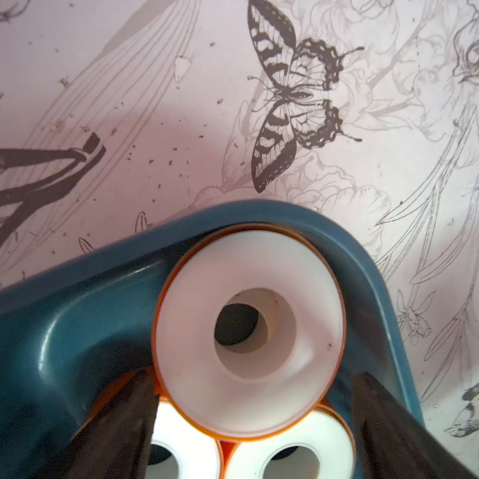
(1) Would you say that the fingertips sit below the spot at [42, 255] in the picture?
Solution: Yes.
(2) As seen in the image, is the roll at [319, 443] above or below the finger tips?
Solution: The roll at [319, 443] appears below the finger tips in the image.
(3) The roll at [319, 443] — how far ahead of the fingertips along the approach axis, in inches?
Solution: Still 0.5 inches.
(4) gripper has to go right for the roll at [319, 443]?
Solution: Yes
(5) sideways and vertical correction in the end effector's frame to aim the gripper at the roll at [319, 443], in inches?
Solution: Move 1.2 inches to the right and 2.2 inches down.
